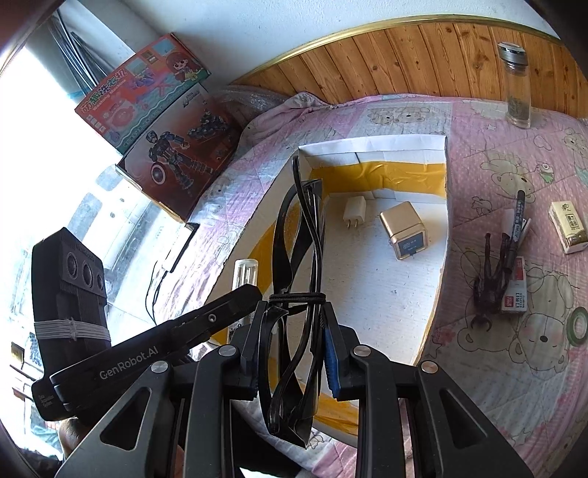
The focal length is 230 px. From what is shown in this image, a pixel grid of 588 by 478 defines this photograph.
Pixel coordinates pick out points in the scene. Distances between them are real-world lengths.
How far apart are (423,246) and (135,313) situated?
0.860m

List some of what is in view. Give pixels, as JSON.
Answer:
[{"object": "staple box", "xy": [516, 291]}, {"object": "small carton", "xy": [569, 226]}, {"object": "tape roll", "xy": [579, 325]}, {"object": "pen", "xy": [518, 217]}]

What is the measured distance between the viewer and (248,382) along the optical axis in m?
0.065

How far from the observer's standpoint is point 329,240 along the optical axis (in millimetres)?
358

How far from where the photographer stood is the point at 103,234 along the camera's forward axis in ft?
9.984

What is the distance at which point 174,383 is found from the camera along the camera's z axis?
2.35 inches

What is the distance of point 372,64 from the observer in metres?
0.428

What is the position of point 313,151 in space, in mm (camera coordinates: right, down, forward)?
(30, -148, 318)

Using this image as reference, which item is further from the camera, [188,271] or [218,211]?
[218,211]

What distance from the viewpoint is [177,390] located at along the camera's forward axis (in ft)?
0.195

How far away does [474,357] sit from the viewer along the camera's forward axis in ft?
0.545

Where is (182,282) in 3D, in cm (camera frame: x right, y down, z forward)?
(-28.9, 8.6, 53.7)

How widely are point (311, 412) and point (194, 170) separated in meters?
0.809

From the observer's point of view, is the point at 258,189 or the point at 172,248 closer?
the point at 258,189

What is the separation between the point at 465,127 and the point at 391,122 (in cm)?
18.0

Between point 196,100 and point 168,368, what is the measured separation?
88.9 cm

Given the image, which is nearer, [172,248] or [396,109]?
[396,109]

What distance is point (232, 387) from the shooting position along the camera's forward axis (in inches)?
2.47
